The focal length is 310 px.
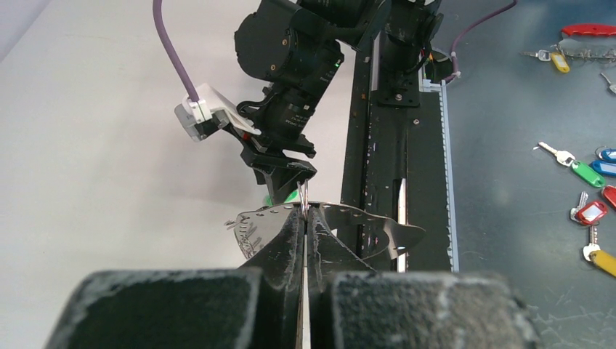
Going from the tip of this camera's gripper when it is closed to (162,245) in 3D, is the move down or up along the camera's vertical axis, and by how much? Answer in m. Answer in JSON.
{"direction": "down", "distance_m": 0.081}

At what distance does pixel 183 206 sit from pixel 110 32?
1.494 feet

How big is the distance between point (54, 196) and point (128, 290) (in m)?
0.587

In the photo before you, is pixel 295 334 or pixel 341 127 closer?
pixel 295 334

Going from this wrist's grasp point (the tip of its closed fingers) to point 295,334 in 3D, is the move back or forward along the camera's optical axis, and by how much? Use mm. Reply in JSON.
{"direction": "back", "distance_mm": 88}

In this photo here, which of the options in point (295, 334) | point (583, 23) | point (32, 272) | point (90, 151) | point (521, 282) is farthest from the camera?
point (583, 23)

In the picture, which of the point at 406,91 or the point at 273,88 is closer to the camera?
the point at 273,88

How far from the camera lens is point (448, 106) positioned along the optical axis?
1.736 ft

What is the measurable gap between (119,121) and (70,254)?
23.3 centimetres

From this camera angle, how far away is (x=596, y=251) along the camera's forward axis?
1.335ft

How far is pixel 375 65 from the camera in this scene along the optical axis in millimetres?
579

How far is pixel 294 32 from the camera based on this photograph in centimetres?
25.0

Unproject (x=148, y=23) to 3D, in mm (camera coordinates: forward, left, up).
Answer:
(659, 343, 323)

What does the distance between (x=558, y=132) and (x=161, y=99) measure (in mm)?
676

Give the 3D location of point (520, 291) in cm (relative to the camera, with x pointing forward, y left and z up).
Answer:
(39.2, -26.7, -14.6)

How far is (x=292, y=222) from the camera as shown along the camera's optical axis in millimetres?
122

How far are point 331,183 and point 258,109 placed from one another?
0.197 m

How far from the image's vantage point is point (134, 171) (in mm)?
497

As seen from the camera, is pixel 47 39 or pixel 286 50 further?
pixel 47 39

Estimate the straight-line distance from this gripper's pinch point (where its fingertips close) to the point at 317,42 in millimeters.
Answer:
183

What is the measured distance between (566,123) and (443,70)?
21.5cm

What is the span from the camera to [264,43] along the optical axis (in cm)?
26.0

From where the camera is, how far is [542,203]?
17.48 inches

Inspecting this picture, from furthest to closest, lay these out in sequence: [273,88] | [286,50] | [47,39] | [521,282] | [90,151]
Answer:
[47,39], [90,151], [521,282], [273,88], [286,50]

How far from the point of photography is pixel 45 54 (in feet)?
2.055

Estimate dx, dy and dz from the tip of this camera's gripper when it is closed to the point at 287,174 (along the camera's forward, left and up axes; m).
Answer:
(0.225, 0.025, 0.019)

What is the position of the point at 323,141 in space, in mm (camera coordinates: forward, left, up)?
(511, -23, 56)
